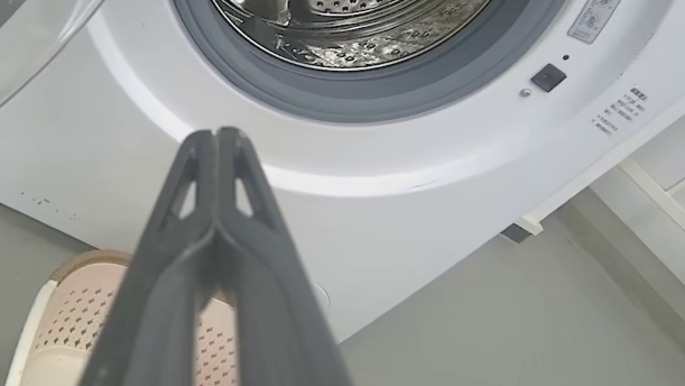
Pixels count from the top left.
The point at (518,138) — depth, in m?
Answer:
0.569 metres
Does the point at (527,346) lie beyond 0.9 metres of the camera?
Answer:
yep
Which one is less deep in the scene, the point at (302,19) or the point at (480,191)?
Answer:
the point at (480,191)
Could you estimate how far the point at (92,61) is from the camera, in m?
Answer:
0.463 metres
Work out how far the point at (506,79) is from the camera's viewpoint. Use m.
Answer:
0.533 metres
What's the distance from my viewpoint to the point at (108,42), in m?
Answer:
0.465 metres
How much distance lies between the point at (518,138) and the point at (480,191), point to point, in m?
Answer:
0.065 metres
